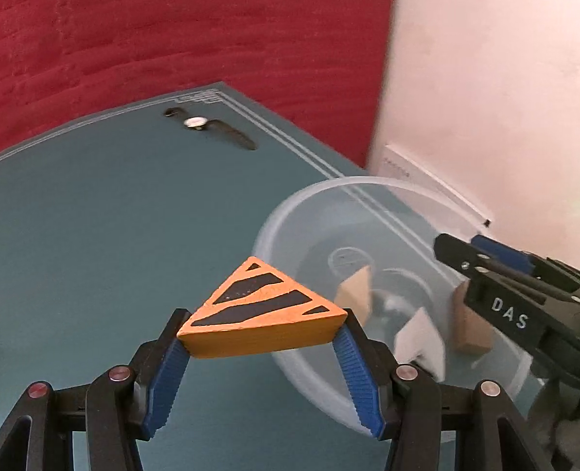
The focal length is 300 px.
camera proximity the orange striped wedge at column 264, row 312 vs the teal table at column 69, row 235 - The orange striped wedge.
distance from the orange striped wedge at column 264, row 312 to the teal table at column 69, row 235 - 230 mm.
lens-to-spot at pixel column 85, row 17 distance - 303 mm.
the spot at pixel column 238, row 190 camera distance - 287 mm.
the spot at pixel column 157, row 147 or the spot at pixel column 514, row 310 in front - The spot at pixel column 514, row 310.
